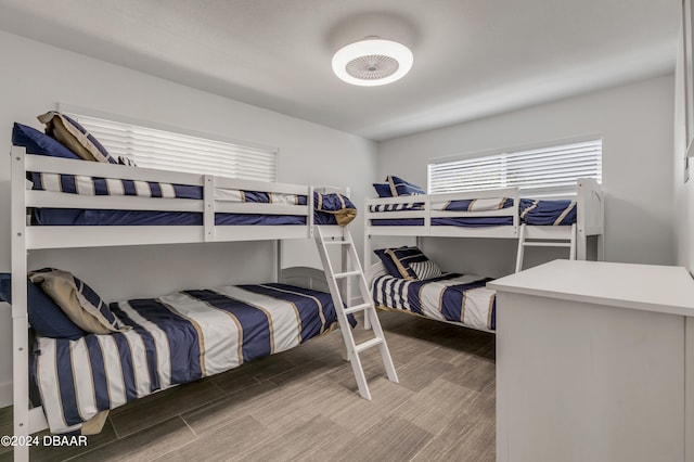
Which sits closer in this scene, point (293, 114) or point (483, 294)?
point (483, 294)

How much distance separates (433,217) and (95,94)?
2.86 meters

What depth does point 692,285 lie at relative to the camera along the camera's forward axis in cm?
113

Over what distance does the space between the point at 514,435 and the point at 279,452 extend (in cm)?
109

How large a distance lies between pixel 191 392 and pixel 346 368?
1086mm

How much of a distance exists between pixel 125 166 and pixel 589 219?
306cm

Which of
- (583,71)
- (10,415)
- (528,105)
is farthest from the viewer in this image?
(528,105)

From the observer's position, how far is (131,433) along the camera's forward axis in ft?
5.78

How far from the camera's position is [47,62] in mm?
2262

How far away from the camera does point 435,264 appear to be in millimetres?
3775

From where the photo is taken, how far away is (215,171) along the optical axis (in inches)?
124

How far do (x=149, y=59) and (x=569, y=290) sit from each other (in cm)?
293

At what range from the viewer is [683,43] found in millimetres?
1525

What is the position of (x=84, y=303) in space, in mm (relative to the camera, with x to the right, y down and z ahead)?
(-1281, 351, 1624)

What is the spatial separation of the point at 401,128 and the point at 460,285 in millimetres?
2122

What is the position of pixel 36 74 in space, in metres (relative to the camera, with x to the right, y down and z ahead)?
(-2.07, -1.05, 2.22)

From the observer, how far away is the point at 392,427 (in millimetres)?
1796

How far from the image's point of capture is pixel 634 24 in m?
2.02

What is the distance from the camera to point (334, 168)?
416 cm

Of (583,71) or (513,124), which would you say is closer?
(583,71)

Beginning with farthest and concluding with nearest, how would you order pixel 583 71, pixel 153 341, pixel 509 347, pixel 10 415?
pixel 583 71 > pixel 10 415 > pixel 153 341 > pixel 509 347

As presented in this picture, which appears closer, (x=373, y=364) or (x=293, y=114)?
(x=373, y=364)

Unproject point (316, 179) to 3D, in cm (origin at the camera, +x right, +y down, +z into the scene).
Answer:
(-37, -61, 394)
